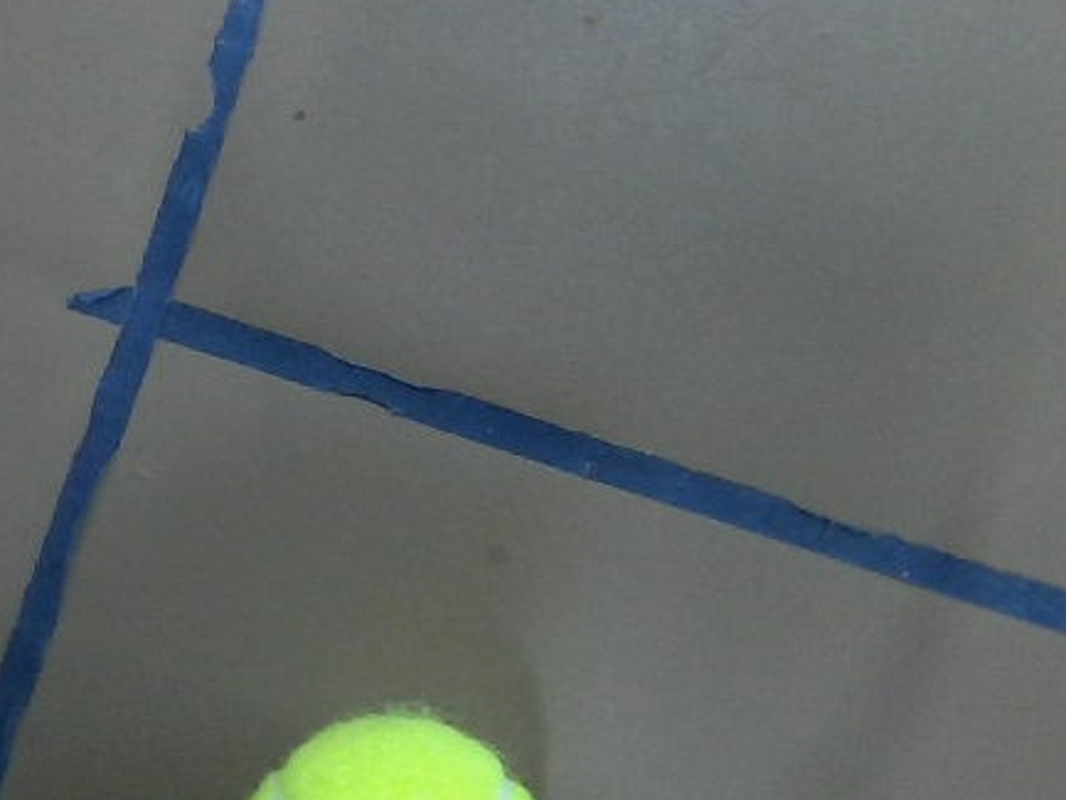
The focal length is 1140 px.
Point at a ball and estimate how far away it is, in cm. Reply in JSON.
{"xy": [380, 781], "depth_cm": 23.0}
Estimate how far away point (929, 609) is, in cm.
26.9
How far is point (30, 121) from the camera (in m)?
0.28
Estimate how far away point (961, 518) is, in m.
0.27
